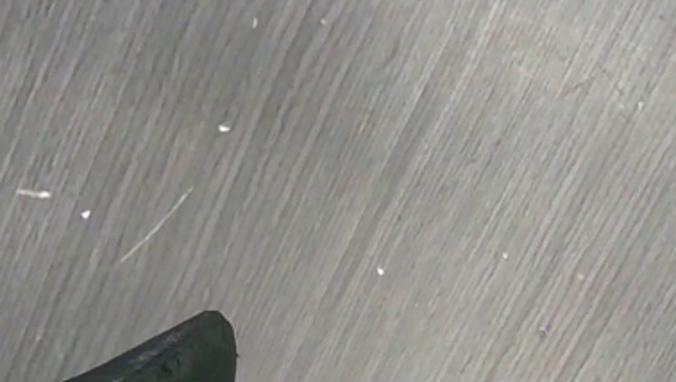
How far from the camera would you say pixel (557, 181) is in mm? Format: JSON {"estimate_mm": 271}
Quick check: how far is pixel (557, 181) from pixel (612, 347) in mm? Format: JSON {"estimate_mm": 70}
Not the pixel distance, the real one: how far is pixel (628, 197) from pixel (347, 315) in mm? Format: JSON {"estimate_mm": 112}
